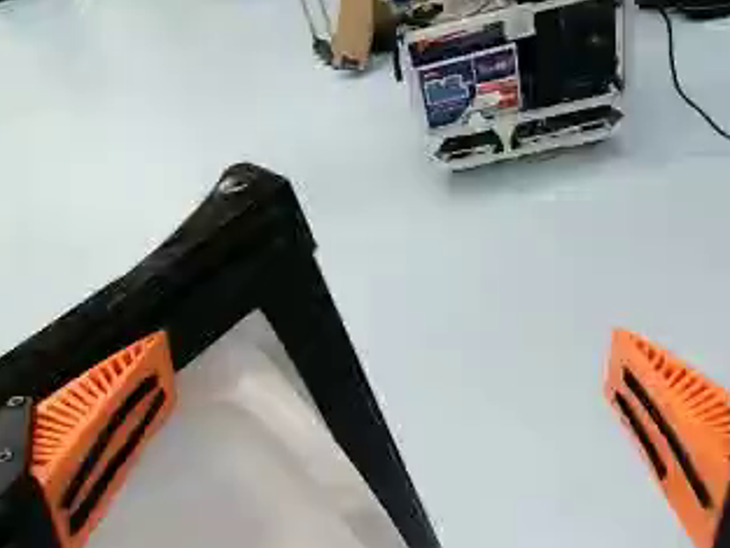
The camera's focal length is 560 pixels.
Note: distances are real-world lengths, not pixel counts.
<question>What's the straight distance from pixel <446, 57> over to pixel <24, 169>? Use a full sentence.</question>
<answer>The real-world distance between pixel <446, 57> and pixel <24, 169> is approximately 6.6 feet.</answer>
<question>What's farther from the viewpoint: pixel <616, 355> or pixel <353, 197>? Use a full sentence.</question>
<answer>Measured from the camera, the farther of pixel <616, 355> and pixel <353, 197> is pixel <353, 197>.</answer>
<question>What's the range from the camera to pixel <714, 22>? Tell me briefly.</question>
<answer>Pixel <714, 22> sits 6.0 feet from the camera.</answer>
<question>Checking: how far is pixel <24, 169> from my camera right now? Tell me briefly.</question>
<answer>Measured from the camera, pixel <24, 169> is 8.0 feet away.</answer>
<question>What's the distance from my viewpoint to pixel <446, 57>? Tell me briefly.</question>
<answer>The camera sees pixel <446, 57> at a depth of 4.3 feet.</answer>
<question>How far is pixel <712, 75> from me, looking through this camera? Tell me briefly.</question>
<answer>Pixel <712, 75> has a depth from the camera of 5.3 feet.</answer>
